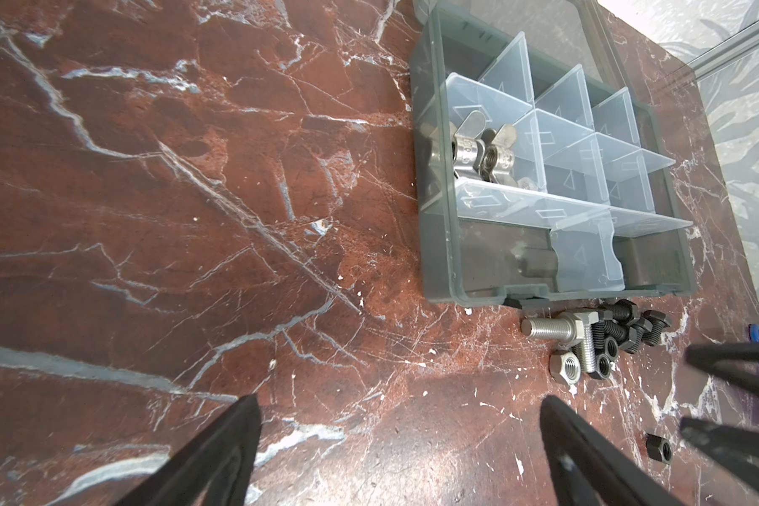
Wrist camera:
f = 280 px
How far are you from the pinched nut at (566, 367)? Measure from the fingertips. ~204 millimeters.
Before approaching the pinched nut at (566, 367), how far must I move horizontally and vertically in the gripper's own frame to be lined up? Right by 139 millimeters; down by 101 millimeters.
